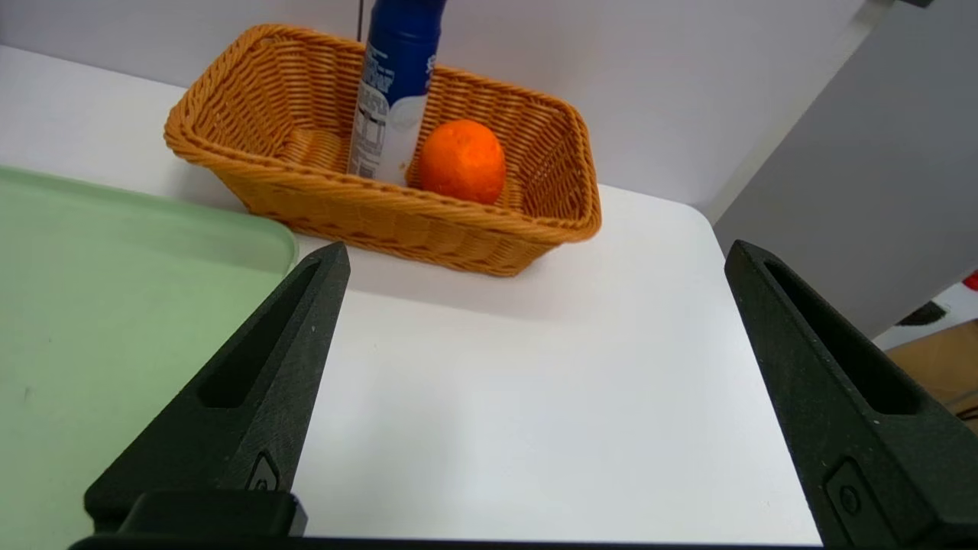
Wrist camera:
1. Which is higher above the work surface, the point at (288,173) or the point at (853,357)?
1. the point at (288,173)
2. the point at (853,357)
2
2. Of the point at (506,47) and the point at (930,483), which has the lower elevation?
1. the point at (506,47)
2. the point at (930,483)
1
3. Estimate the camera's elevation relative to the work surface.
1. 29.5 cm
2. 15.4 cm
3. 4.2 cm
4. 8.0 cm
1
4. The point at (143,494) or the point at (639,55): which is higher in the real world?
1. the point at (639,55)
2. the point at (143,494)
2
